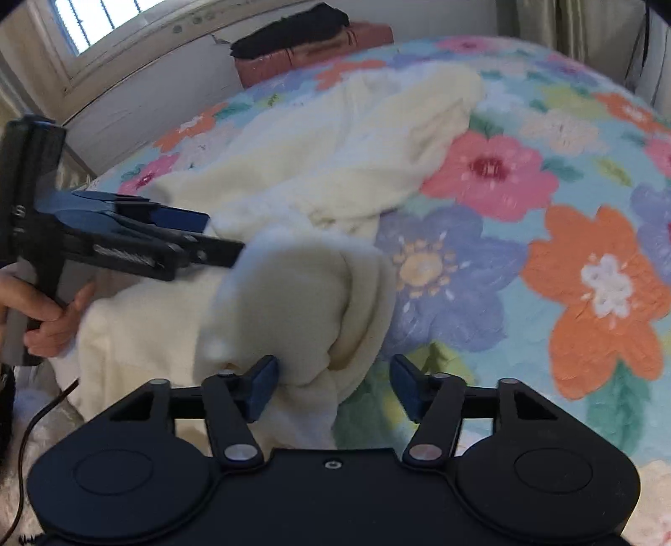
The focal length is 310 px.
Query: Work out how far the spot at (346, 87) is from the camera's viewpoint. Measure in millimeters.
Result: 337 mm.
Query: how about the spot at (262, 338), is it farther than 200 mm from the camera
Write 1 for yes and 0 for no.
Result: 0
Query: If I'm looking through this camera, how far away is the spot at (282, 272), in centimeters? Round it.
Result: Approximately 14 cm.
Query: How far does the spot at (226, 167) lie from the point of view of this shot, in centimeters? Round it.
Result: It's 29 cm away.
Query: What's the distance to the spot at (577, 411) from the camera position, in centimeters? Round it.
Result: About 14 cm.
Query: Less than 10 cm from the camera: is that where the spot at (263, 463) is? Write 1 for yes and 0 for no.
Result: 1
